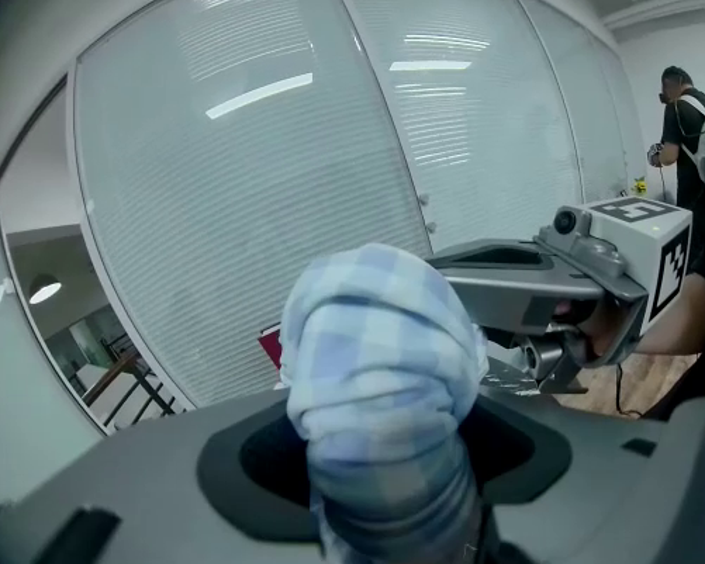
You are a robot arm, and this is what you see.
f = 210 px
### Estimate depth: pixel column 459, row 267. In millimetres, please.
approximately 112 mm

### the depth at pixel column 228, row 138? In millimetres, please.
approximately 511 mm

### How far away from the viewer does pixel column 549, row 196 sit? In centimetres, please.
approximately 69.2 cm

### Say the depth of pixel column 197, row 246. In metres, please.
approximately 0.572 m

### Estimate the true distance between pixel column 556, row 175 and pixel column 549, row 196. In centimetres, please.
approximately 13.1 cm

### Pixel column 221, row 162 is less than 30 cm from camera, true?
no

